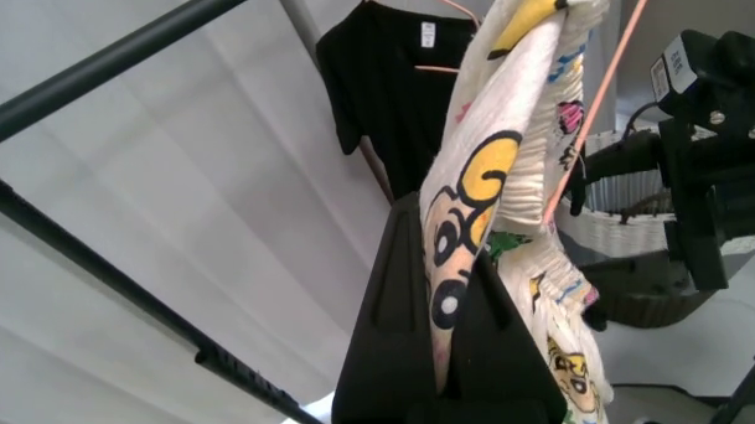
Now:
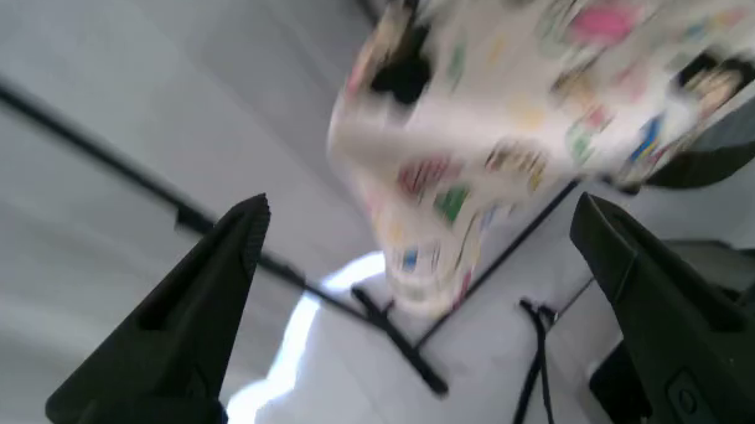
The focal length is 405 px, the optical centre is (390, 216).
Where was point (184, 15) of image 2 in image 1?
[222, 173]
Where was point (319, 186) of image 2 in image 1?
[316, 312]
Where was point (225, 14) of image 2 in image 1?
[255, 171]
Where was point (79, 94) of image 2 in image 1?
[121, 233]
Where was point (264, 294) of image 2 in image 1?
[248, 415]
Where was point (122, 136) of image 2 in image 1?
[148, 267]
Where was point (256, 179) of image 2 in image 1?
[259, 305]
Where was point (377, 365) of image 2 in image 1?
out of view
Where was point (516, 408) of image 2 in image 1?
out of view
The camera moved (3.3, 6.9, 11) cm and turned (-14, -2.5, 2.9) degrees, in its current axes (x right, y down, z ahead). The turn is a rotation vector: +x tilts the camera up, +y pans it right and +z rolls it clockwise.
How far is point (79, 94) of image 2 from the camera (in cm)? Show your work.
In image 1: (121, 233)
Lens distortion: small
Corrected for the turn = (121, 233) rotated by (14, 2.5, -2.9) degrees = (141, 147)
Shift in x = 141 - 79 = 62 px
Pixels from centre = 141 - 390 = -249 px
Depth = (focal length · move right - pixels from centre · move ahead) / shift = (405 · 3.3 - (-249) · 11) / 62 = (1336.5 - (-2739)) / 62 = 4075.5 / 62 = 65.7 cm
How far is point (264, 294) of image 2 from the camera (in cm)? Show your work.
In image 1: (248, 415)
Lens distortion: small
Corrected for the turn = (248, 415) rotated by (14, 2.5, -2.9) degrees = (285, 307)
Shift in x = 285 - 264 = 21 px
Pixels from centre = 285 - 390 = -105 px
Depth = (focal length · move right - pixels from centre · move ahead) / shift = (405 · 3.3 - (-105) · 11) / 21 = (1336.5 - (-1155)) / 21 = 2491.5 / 21 = 118.6 cm
